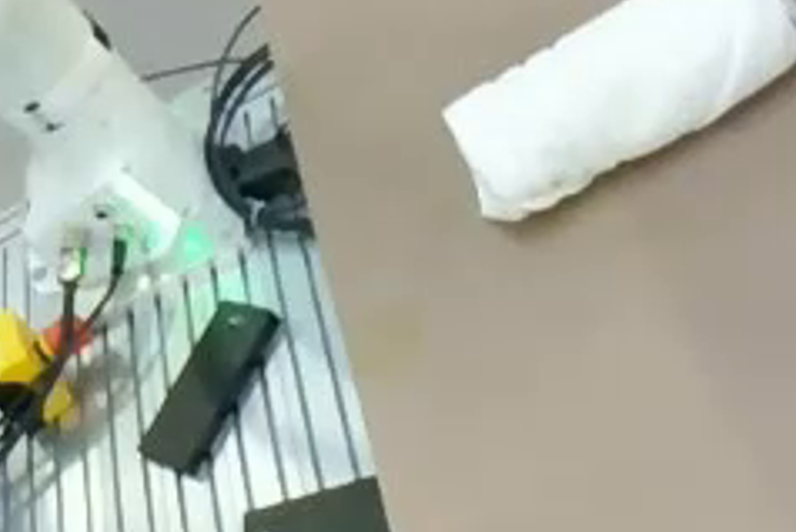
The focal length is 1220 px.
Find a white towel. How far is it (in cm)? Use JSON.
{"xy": [640, 78], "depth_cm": 67.9}
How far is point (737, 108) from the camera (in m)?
0.715
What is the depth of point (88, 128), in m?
1.000
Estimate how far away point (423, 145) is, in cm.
81.7
